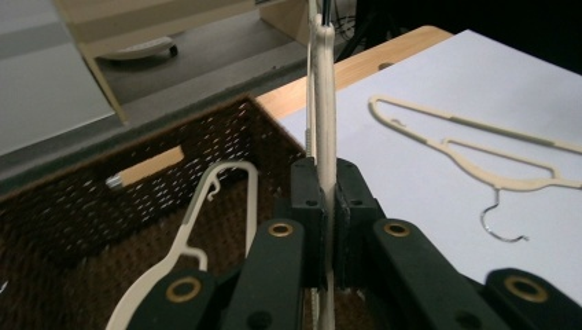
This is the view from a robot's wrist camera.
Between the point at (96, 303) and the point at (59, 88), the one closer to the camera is the point at (96, 303).
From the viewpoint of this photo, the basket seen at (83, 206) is 30 centimeters away.
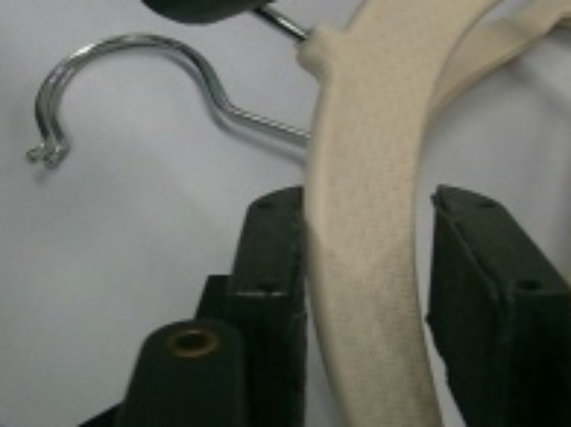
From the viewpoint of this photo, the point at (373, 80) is 10 centimeters away.
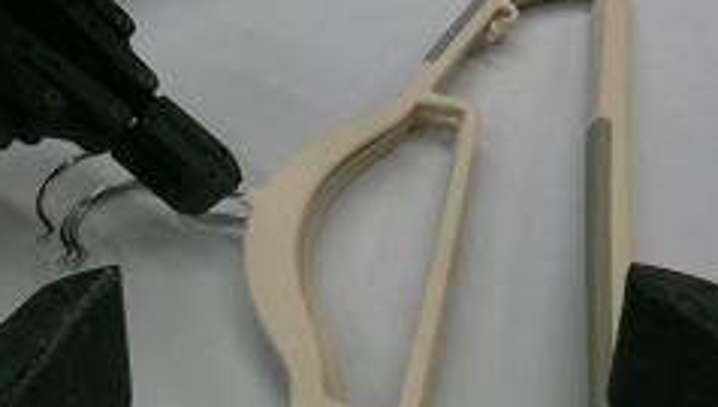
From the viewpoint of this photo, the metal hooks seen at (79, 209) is 26 centimeters away.
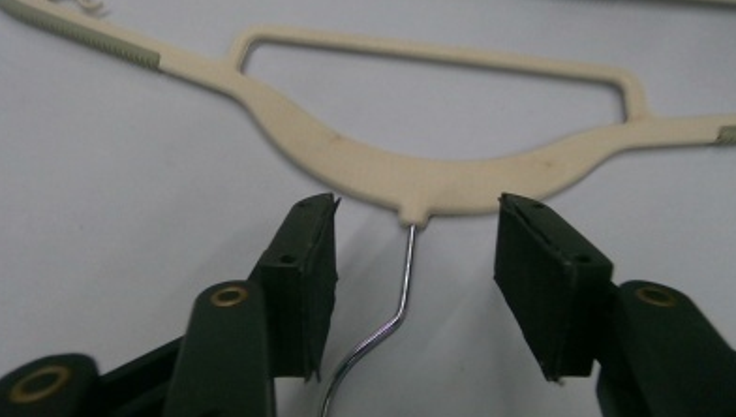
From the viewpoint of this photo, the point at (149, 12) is 17 centimeters away.
